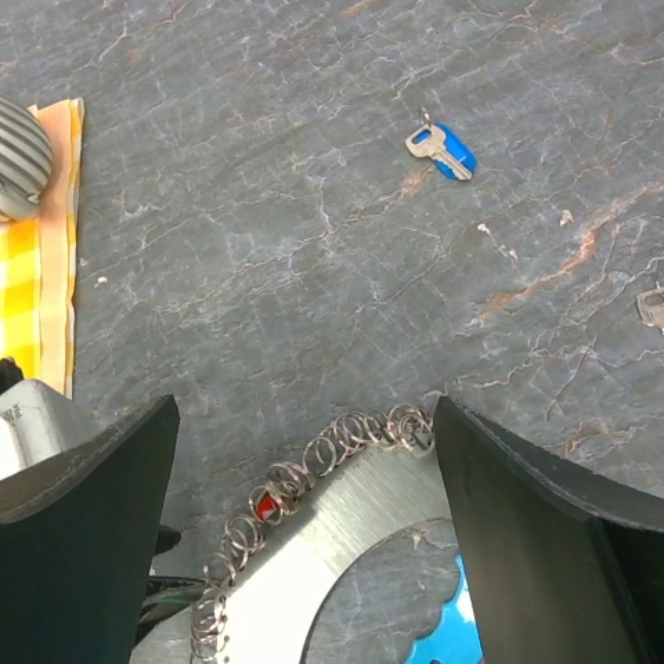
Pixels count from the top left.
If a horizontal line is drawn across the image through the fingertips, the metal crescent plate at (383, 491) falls below it.
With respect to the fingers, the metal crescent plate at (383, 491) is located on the right.
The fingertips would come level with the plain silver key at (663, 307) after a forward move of 11.7 cm.
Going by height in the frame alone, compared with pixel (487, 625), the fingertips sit higher.
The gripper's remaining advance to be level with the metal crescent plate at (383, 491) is 4.5 cm.
